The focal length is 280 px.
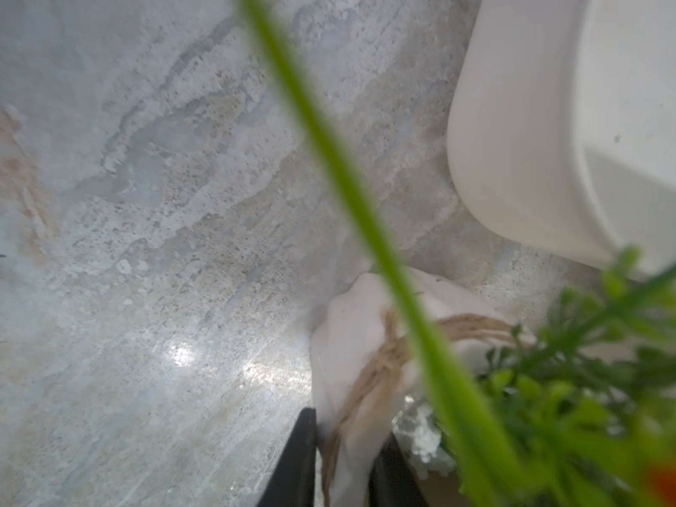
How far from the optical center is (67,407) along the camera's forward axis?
0.131 metres

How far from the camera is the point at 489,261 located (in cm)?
15.4

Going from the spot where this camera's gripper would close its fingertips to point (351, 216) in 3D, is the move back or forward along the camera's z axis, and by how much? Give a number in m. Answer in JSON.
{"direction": "forward", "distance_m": 0.043}

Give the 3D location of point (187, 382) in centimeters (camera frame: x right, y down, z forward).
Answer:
(-7.3, 5.9, 13.8)

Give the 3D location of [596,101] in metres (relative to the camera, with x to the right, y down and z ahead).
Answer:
(0.135, -0.074, 0.146)

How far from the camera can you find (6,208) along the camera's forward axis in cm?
11.5

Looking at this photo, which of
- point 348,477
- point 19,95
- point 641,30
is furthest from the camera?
point 641,30

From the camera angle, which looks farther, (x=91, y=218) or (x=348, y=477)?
(x=91, y=218)

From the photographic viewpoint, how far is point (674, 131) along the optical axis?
0.157m

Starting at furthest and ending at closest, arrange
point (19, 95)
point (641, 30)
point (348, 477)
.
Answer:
point (641, 30) > point (19, 95) > point (348, 477)

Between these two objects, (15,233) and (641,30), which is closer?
(15,233)

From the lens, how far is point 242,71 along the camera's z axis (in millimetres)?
121

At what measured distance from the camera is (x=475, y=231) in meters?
0.150

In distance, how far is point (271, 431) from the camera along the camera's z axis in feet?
0.489

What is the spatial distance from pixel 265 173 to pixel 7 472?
0.176 m

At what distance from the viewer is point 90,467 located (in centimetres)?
13.7

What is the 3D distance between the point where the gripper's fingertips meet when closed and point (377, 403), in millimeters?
23

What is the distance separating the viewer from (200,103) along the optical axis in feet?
0.394

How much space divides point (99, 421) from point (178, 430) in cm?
3.5

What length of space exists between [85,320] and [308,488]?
0.399ft

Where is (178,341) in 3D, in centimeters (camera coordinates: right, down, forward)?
(-7.5, 3.9, 13.4)

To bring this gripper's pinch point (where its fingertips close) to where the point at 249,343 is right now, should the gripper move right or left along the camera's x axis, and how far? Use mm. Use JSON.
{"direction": "left", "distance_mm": 45}

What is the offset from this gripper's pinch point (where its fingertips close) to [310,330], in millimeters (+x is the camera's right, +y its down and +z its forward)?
(-15, -15, 49)

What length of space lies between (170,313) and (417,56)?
0.159 metres

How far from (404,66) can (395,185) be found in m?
0.050

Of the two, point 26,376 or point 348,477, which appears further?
point 26,376

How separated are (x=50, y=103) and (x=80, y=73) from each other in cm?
1.6
